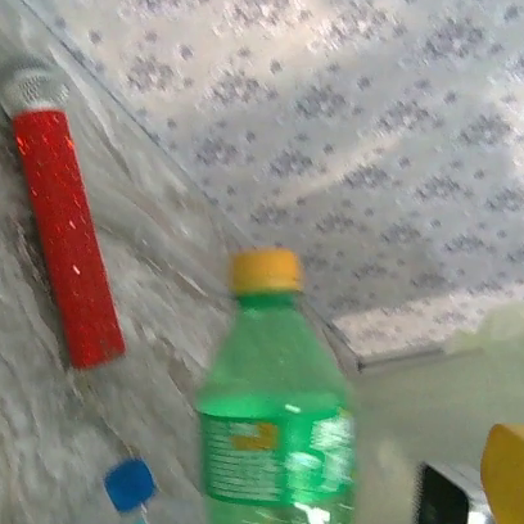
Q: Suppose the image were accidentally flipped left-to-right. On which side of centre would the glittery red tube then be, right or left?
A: right
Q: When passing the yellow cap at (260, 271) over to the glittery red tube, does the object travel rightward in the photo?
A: no
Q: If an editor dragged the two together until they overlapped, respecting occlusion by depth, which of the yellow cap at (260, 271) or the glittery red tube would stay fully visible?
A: the yellow cap
